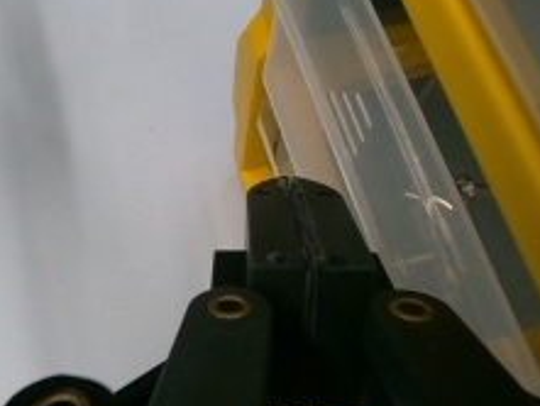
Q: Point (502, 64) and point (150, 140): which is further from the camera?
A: Point (150, 140).
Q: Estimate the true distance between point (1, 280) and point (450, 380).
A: 265 millimeters.
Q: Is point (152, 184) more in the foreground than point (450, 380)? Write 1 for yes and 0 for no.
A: 0
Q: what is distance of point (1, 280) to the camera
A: 272 millimeters.
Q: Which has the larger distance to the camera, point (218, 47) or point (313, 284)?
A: Point (218, 47).
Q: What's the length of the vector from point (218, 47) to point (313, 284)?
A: 277 millimeters.
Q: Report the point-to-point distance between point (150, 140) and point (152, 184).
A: 28 millimeters.
